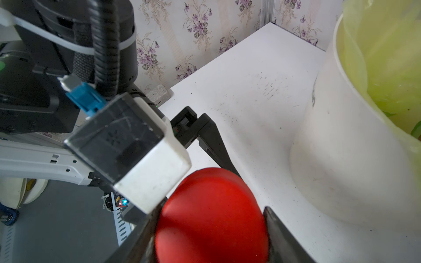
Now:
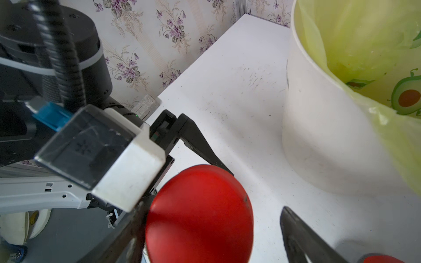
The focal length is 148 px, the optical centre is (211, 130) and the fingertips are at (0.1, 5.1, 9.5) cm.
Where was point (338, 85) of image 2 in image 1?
[379, 116]
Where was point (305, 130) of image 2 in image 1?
[323, 152]
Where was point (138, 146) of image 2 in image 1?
[168, 145]
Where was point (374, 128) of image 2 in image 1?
[411, 167]
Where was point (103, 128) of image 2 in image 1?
[136, 121]
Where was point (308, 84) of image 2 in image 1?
[341, 108]
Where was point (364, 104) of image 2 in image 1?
[406, 141]
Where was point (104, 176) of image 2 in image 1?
[130, 172]
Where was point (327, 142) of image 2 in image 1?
[347, 169]
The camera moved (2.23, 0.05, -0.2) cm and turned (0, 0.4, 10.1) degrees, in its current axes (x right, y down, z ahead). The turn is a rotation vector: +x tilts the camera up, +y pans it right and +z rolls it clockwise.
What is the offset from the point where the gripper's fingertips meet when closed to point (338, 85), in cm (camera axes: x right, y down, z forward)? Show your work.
Same point in image 1: (379, 116)
Lens distortion: small
Without the rotation = (379, 116) rotated by (0, -0.4, -10.1) degrees = (372, 87)
Disparity in x = 372 - 338 = 34 px
Pixels from centre = 372 - 211 = 161 px
Depth = (focal length * move right - pixels from centre * move ahead) / disparity = (148 * 2.23 - 161 * (-0.2)) / 34 = (330.04 - (-32.2)) / 34 = 362.24 / 34 = 10.7 cm
Right of the camera ~ 9.2 cm
Down from the camera ~ -3.0 cm
From the fingertips = (right, down, depth) - fingertips = (9.2, -3.0, 10.7) - (0.1, 5.1, 9.5) = (9.1, -8.1, 1.2) cm
Is that point where the fingertips would close? no
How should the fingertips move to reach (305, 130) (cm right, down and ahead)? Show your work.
Same point in image 1: (323, 152)
Lens distortion: small
Without the rotation = (323, 152) rotated by (0, -0.4, -10.1) degrees = (323, 132)
Disparity in x = 323 - 305 = 18 px
Pixels from centre = 323 - 211 = 112 px
Depth = (focal length * move right - pixels from centre * move ahead) / disparity = (148 * 2.23 - 112 * (-0.2)) / 18 = (330.04 - (-22.4)) / 18 = 352.44 / 18 = 19.6 cm
Right of the camera = (x - centre x) * depth / focal length = (305 - 211) * 19.6 / 148 = 12.4 cm
Down from the camera = (y - centre y) * depth / focal length = (130 - 130) * 19.6 / 148 = 0.0 cm
From the fingertips = (right, down, depth) - fingertips = (12.4, 0.0, 19.6) - (0.1, 5.1, 9.5) = (12.3, -5.1, 10.1) cm
Is that point where the fingertips would close? no
